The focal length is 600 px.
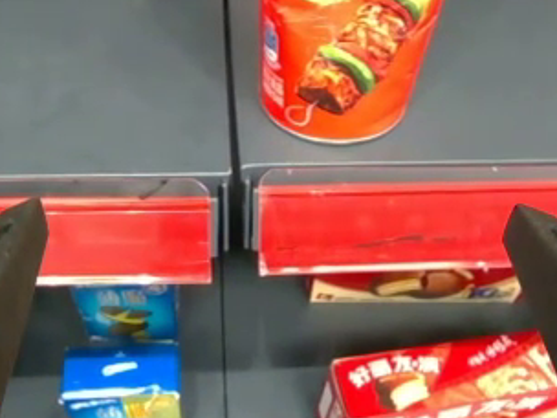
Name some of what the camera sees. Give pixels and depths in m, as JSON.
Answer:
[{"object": "red can", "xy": [350, 21], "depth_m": 0.210}]

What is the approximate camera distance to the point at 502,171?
0.822ft

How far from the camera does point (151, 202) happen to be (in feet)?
0.80

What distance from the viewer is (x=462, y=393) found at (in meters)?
0.47

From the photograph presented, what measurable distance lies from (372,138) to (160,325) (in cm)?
28.3

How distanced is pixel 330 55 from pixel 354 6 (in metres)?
0.02

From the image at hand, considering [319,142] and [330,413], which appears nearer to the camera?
[319,142]

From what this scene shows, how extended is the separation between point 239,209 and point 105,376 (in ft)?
0.87

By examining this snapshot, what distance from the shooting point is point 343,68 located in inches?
8.82

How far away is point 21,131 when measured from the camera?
0.26 metres

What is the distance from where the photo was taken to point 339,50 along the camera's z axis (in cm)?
21.8

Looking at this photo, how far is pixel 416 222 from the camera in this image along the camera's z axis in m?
0.25

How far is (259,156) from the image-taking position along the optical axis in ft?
0.81

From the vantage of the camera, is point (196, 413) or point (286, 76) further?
point (196, 413)

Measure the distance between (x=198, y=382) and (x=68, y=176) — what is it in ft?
1.15

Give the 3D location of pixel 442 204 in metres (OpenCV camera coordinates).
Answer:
(0.066, -0.002, 0.250)

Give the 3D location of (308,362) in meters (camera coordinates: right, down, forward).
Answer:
(0.028, 0.144, 0.559)

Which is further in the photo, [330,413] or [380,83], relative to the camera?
[330,413]
